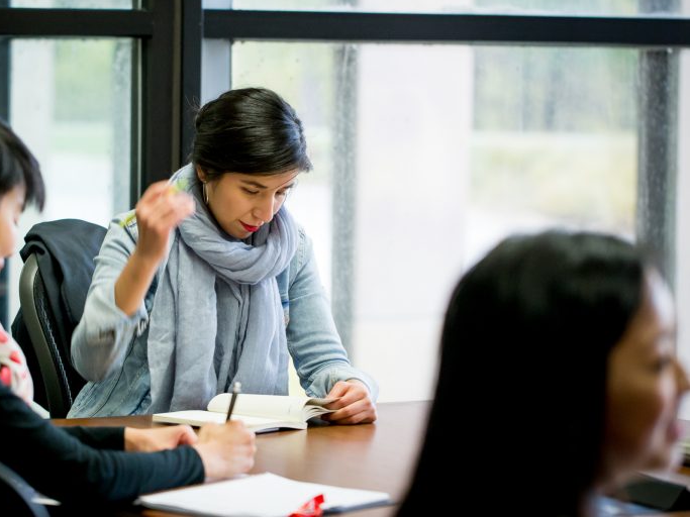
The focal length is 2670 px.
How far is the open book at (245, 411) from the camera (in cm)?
392.8
